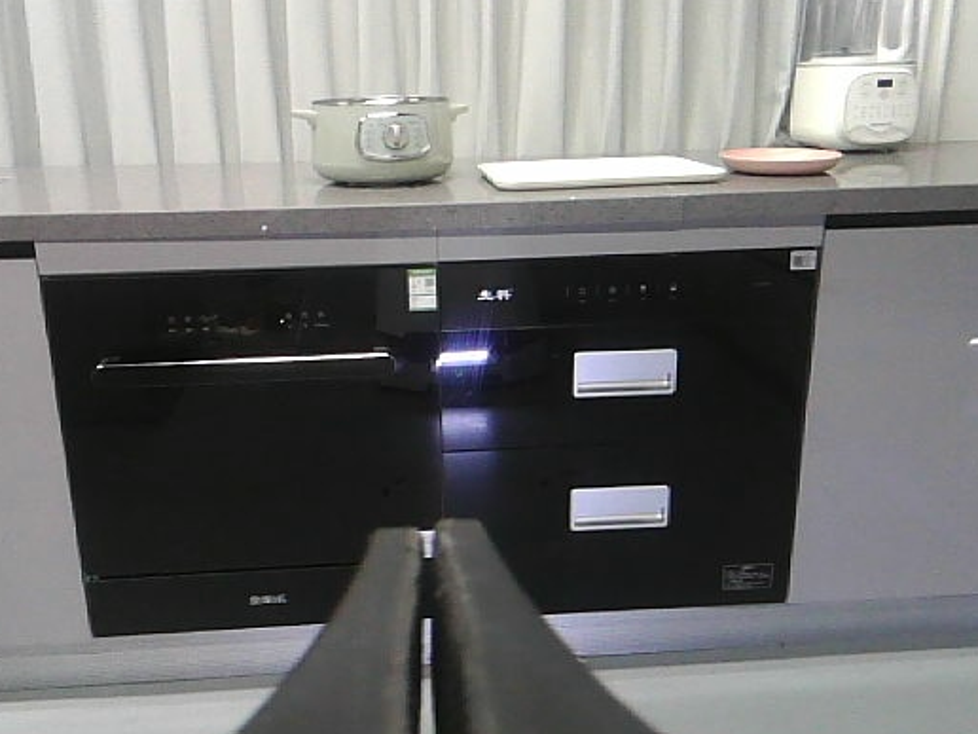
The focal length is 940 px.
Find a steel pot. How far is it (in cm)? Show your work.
Pixel: (372, 139)
Edge pixels: (313, 139), (452, 139)
Span in pixels = 452 - 313 = 139 px
True span ≈ 23.4 cm
Distance from the camera = focal length * true span / span in pixels = 940 * 23.4 / 139 = 158.2 cm
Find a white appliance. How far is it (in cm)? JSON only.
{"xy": [855, 69], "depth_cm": 153.1}
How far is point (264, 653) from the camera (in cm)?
155.4
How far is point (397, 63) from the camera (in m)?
1.977
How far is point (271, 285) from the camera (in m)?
1.373
